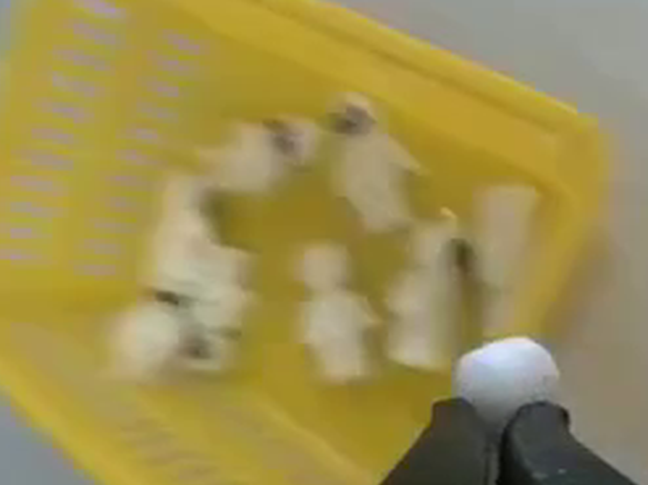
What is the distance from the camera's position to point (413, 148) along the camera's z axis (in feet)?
0.659

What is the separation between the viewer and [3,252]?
0.754 ft

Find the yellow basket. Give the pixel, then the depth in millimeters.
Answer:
(64, 129), 225 millimeters

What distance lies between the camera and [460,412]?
3.94 inches

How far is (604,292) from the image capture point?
0.181 meters

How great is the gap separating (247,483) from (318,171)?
78 mm

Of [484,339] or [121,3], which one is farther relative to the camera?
[121,3]

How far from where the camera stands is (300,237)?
22.1 cm

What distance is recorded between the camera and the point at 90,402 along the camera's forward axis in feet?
0.672

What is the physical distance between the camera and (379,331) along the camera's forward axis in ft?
0.669

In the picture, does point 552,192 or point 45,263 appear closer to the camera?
point 552,192

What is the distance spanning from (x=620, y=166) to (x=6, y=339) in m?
0.151

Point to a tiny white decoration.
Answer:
[505, 376]

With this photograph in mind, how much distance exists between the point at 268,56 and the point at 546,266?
0.098 metres

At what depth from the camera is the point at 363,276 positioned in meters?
0.208

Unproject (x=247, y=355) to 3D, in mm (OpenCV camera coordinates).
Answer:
(-19, 30, 226)

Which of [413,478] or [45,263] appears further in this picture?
[45,263]

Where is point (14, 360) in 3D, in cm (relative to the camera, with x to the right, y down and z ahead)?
(-7.2, 2.8, 20.9)

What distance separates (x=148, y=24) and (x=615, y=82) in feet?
0.377
